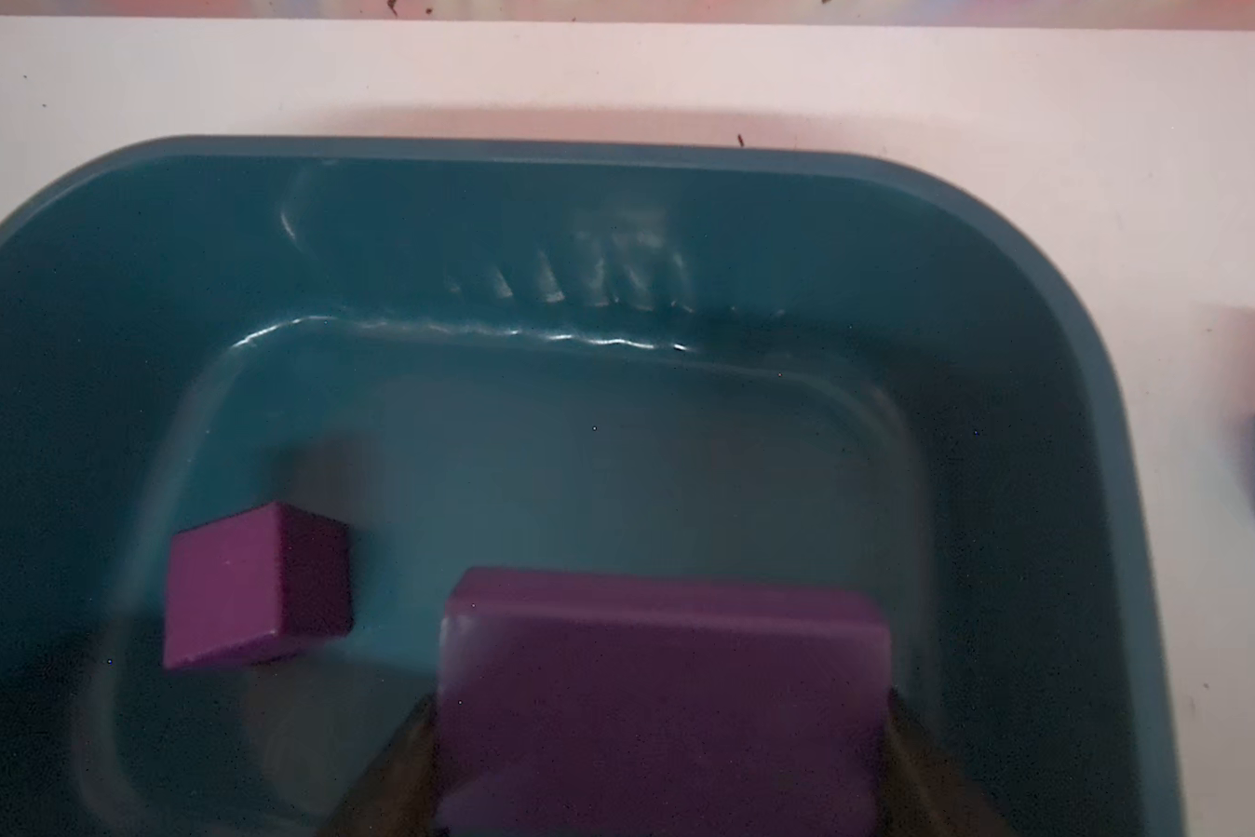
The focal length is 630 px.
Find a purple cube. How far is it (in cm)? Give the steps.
Location: (647, 708)
Edges: (438, 696), (884, 723)
Size in the image = sqrt((884 - 438)^2 + (723 - 696)^2) = 447 px
Real size ≈ 6.1 cm
Distance from the camera = focal length * real size / size in the image = 630 * 6.1 / 447 = 8.6 cm
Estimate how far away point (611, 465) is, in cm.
17.7
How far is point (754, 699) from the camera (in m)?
0.085
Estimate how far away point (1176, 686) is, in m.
0.144
